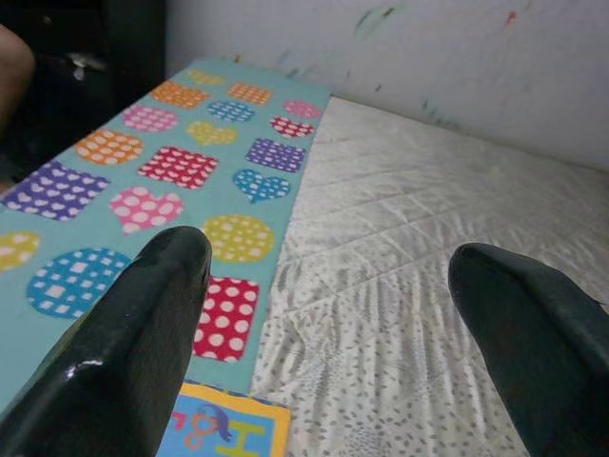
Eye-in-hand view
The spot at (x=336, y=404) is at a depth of 19.3 inches.
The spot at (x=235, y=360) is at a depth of 19.9 inches.
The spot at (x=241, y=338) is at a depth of 21.0 inches.
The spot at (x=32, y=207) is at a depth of 25.1 inches.
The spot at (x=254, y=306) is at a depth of 22.9 inches.
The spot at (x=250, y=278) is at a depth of 24.6 inches.
